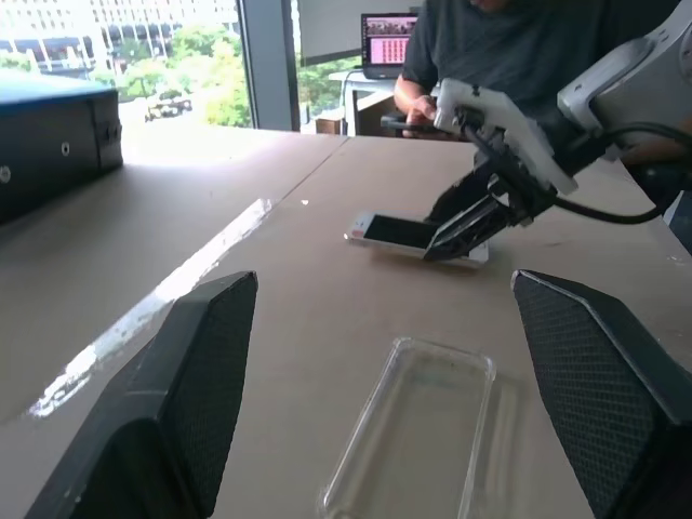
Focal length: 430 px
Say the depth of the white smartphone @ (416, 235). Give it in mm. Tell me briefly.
Estimated at 353 mm.

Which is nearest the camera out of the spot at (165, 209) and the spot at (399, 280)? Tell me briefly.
I'd say the spot at (399, 280).

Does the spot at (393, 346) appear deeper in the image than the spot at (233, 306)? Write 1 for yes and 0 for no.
1

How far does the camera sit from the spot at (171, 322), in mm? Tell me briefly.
71 mm.

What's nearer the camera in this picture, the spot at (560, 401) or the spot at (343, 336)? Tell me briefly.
The spot at (560, 401), I think.

